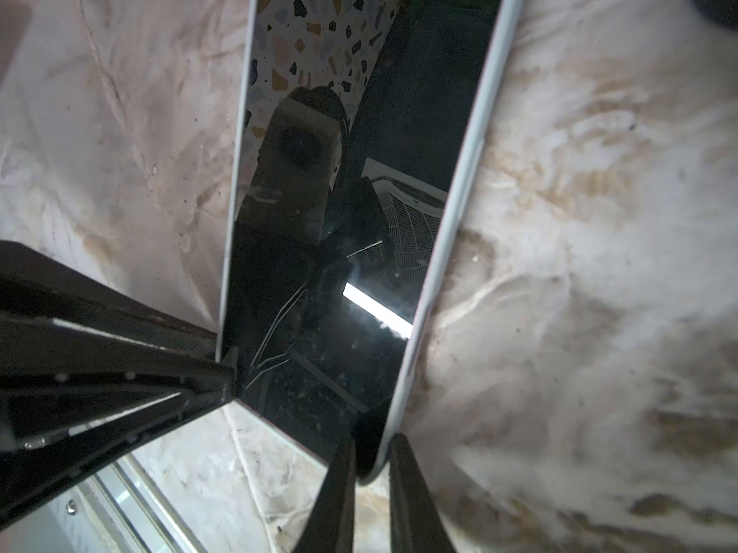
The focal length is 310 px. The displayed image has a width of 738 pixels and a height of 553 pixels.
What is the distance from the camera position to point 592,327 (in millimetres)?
71

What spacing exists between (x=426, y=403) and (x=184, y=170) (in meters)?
0.128

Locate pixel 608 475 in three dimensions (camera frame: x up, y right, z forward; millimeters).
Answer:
(-45, 57, 74)

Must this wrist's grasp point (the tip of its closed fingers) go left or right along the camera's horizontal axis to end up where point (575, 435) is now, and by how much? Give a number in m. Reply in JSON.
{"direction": "right", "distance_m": 0.050}

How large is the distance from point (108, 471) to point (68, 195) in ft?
0.534

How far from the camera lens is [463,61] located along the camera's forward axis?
0.245 ft

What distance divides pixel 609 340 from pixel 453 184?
0.163ft

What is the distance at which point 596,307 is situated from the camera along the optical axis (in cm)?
7.0

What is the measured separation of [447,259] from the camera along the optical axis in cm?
8.3

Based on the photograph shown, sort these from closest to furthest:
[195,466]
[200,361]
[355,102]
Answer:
1. [355,102]
2. [200,361]
3. [195,466]

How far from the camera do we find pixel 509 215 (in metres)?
0.076

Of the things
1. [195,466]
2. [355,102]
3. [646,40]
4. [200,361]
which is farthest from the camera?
[195,466]

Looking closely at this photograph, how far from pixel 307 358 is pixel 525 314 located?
6.9 centimetres

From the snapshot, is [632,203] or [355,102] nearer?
[632,203]

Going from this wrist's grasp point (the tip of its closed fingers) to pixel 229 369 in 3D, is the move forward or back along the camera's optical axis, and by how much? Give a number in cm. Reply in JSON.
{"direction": "forward", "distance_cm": 2.2}

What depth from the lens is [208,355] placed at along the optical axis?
0.124 metres

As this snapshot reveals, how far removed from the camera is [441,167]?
80 mm

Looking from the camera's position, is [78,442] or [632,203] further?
[78,442]

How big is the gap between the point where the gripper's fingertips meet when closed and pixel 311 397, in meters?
0.026

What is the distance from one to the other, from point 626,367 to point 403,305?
2.09 inches

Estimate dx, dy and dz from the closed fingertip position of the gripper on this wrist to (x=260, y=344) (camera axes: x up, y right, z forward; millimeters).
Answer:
(26, -40, 20)

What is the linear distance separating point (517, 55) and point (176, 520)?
24.4cm

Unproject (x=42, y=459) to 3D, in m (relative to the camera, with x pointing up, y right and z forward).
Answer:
(-0.053, -0.101, 0.098)

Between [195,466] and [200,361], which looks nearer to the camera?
[200,361]

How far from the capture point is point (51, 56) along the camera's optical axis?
17.1cm

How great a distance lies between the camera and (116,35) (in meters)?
0.142

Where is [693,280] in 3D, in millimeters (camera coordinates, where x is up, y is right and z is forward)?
(-1, 66, 62)
